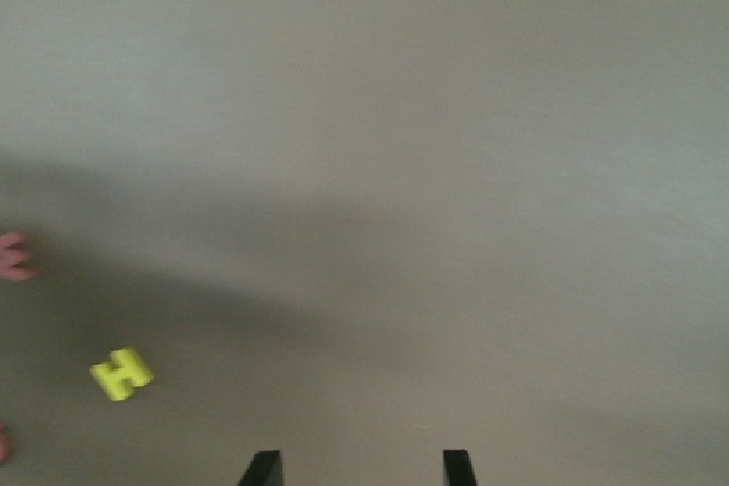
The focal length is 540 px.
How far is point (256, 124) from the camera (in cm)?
36.0
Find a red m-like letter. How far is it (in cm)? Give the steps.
Location: (11, 256)
Opposite edges: (3, 234), (14, 280)
Span in pixels = √((14 − 3)² + (280 − 234)²) = 47 px
Physical span ≈ 3.4 cm
Depth = focal length × physical span ÷ span in pixels = 540 × 3.4 ÷ 47 = 39.1 cm
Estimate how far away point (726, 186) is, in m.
0.334
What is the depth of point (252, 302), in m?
0.379
